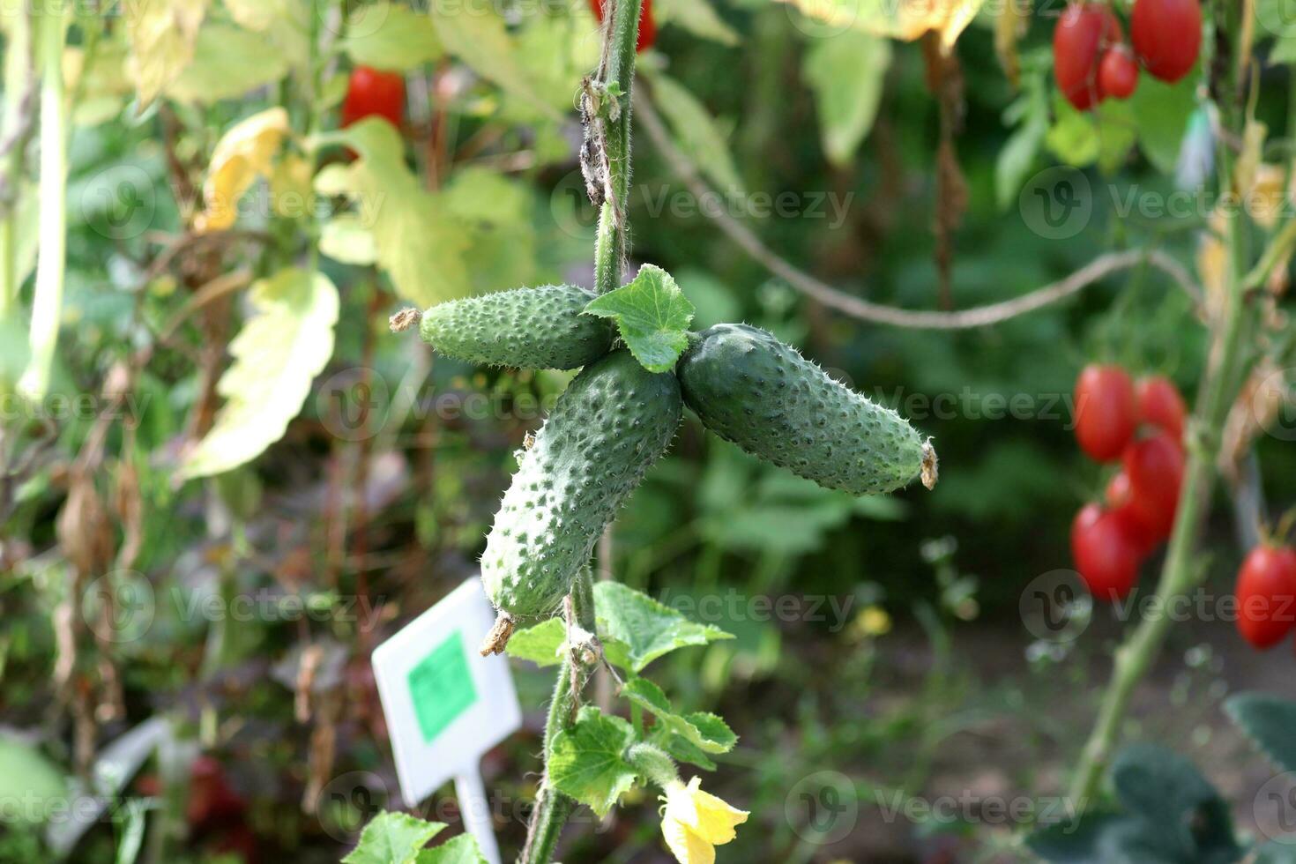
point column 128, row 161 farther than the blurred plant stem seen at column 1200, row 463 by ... 17.6 centimeters
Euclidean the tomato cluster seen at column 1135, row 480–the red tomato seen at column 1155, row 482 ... 0.9 centimeters
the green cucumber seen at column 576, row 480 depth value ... 52.8 centimeters
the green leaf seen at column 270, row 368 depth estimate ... 72.1 centimeters
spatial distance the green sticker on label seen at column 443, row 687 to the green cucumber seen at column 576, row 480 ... 18.1 centimeters
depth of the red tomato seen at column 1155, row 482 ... 88.0 centimeters
